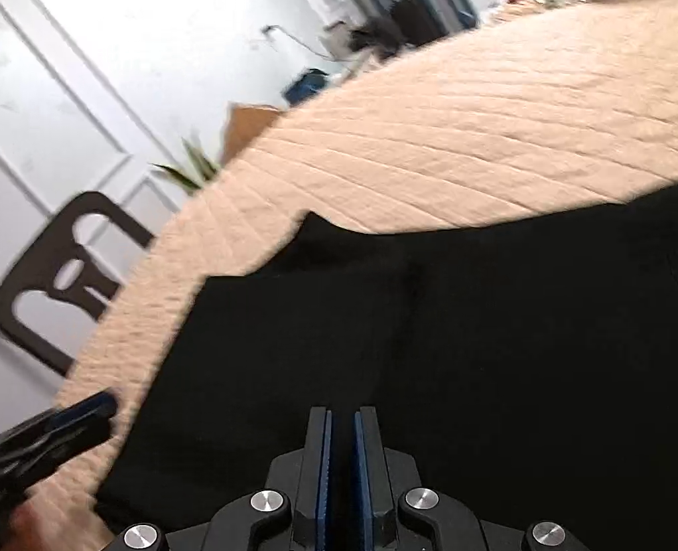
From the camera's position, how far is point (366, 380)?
0.160 meters

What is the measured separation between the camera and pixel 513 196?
20.9cm

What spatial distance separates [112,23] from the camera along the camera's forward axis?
1501 millimetres

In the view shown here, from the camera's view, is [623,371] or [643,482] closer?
[643,482]

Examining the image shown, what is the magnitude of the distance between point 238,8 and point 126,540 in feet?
9.584

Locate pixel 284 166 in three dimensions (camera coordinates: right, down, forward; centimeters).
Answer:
(-6.4, -13.0, 47.3)

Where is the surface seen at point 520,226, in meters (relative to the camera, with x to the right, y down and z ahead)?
(0.081, -0.023, 0.170)

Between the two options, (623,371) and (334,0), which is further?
(334,0)

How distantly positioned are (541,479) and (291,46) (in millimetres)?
3059

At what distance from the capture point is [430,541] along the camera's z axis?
6.4 cm

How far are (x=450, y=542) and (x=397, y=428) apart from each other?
8.0cm

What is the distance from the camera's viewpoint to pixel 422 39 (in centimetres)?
333.2

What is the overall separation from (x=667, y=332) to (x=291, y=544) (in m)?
0.127

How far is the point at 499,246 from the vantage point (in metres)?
0.169

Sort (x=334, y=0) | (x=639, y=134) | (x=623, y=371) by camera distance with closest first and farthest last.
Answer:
(x=623, y=371), (x=639, y=134), (x=334, y=0)

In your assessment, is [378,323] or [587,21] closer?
[378,323]

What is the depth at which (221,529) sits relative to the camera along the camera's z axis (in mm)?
63

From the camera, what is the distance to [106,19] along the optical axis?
4.840ft

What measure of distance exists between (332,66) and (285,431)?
3.218 metres

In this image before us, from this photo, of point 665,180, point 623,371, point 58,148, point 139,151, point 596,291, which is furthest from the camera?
point 139,151

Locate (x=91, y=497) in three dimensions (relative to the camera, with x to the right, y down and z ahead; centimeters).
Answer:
(-18.4, 15.8, 22.7)

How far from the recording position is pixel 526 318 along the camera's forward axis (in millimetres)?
138

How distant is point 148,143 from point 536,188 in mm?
1833
